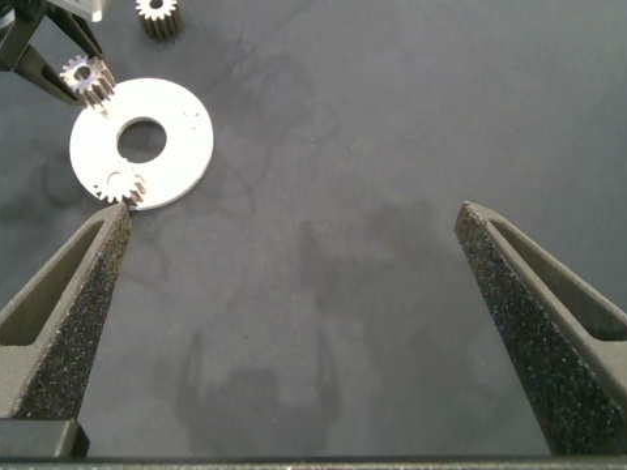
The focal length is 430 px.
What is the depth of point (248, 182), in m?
0.401
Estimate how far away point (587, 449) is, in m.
0.073
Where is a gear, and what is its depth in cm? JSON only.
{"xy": [157, 28], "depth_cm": 43.6}
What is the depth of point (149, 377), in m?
0.354
